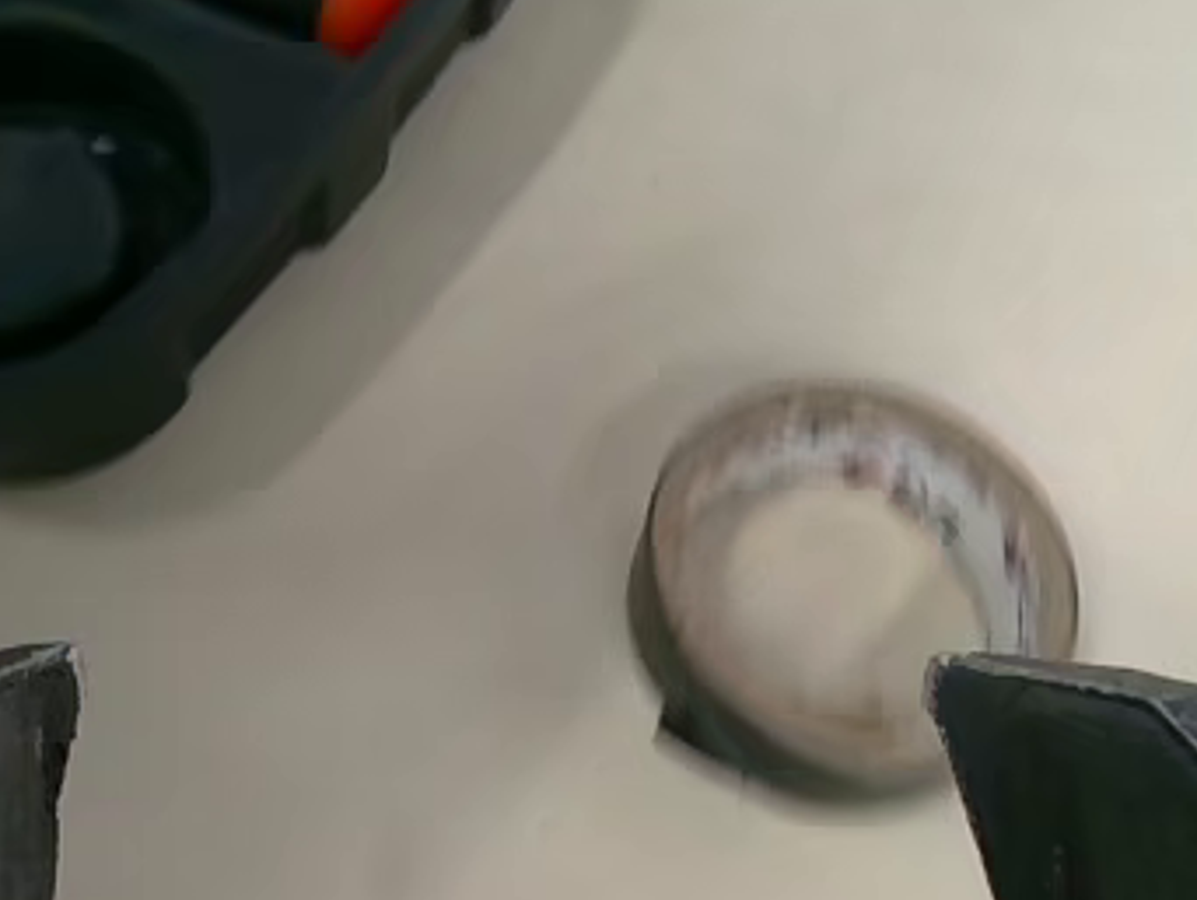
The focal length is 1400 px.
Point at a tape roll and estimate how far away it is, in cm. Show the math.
Position in the image: (841, 537)
Edge pixels: (631, 591), (1076, 591)
Span in the image = 1076 - 631 = 445 px
Real span: about 5.5 cm
Distance = focal length * real span / span in the image = 1400 * 5.5 / 445 = 17.3 cm
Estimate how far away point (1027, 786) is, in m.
0.091
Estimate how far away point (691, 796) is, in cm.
17.5
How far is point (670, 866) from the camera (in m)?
0.171
